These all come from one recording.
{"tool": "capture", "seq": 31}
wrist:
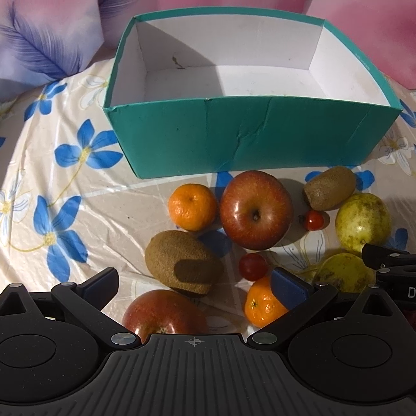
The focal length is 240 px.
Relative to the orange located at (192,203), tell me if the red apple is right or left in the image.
right

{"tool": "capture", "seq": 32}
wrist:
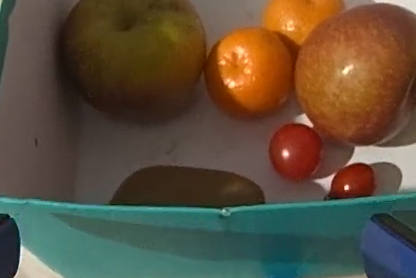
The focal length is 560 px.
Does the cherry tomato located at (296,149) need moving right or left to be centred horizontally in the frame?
left

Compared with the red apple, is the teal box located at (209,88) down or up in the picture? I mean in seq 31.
up

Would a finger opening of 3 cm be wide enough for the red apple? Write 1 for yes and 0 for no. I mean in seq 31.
0

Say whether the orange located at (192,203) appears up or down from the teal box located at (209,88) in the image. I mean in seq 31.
down

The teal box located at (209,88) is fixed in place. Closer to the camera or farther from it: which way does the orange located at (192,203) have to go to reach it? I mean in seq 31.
farther

